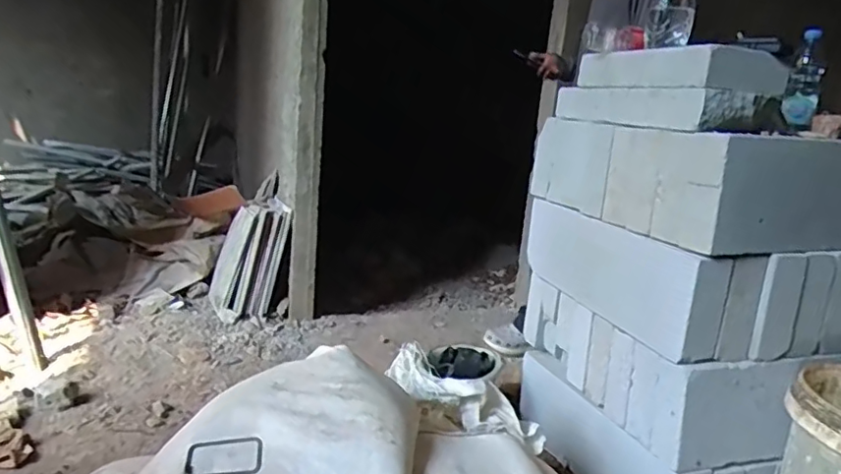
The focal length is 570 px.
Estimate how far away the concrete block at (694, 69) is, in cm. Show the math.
Edges: (580, 62), (789, 72)
Physical size ≈ 42.2 cm
Size in the image = √((789 − 580)² + (72 − 62)²) = 209 px
Distance from the camera = focal length × physical size / size in the image = 570 × 42.2 / 209 = 115.1 cm
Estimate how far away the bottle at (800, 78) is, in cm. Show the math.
Edges: (822, 30), (792, 129)
Physical size ≈ 22.9 cm
Size in the image = √((822 − 792)² + (129 − 30)²) = 103 px
Distance from the camera = focal length × physical size / size in the image = 570 × 22.9 / 103 = 126.7 cm
